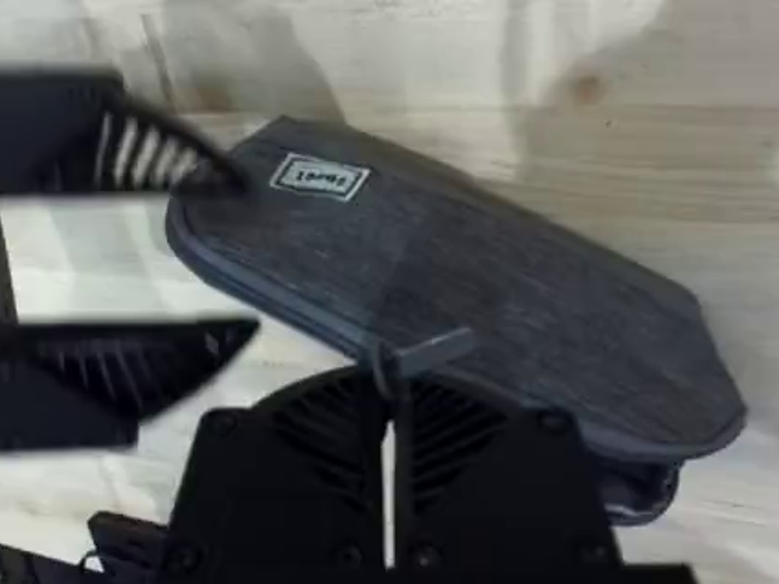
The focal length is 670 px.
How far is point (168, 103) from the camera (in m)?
0.331
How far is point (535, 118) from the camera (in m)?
0.272
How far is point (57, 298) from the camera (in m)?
0.422
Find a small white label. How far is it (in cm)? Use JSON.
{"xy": [318, 179], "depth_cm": 26.4}
